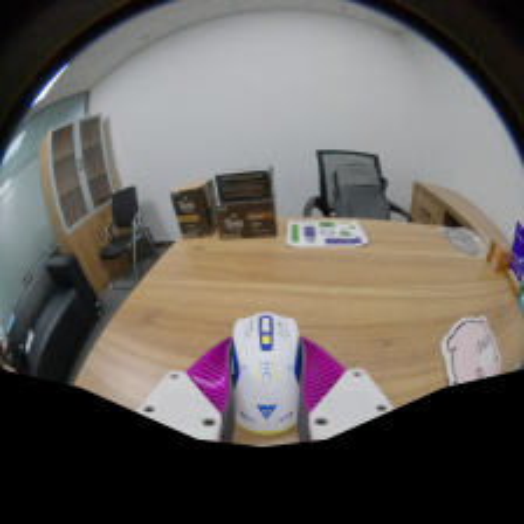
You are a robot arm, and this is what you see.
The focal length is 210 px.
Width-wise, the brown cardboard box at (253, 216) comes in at 9 cm.
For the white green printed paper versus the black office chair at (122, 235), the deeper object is the black office chair.
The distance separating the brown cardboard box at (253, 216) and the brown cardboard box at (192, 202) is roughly 17 cm.
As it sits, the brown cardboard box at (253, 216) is 10 cm tall.
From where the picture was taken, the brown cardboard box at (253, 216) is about 49 cm away.
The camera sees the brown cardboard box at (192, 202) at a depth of 50 cm.
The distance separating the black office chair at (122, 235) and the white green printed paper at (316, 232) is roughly 208 cm.
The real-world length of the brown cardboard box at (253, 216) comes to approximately 15 cm.
